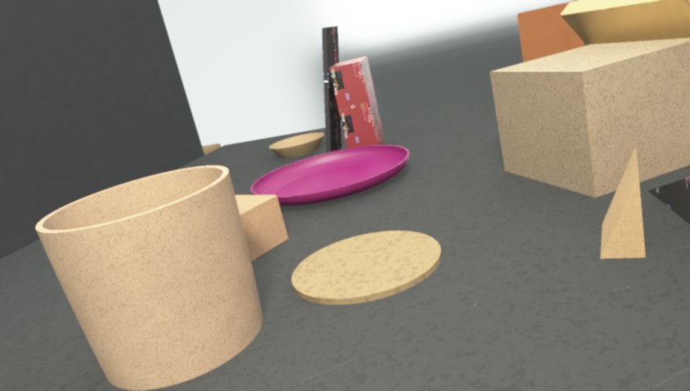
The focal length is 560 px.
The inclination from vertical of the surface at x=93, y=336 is 4 degrees.
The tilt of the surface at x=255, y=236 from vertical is 0 degrees.
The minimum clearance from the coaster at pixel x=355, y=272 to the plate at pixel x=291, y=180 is 0.094m.
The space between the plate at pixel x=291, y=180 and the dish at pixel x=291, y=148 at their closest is 0.110m.
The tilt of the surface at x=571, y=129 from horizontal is 90 degrees.
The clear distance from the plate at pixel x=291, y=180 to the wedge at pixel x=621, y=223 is 0.214m.
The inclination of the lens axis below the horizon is 16 degrees.
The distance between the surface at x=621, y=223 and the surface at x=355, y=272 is 0.157m.
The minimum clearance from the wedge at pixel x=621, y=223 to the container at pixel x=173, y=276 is 0.196m.
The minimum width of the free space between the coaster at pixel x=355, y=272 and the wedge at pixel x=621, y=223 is 0.092m.
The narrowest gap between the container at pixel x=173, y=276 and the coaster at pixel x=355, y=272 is 0.025m.
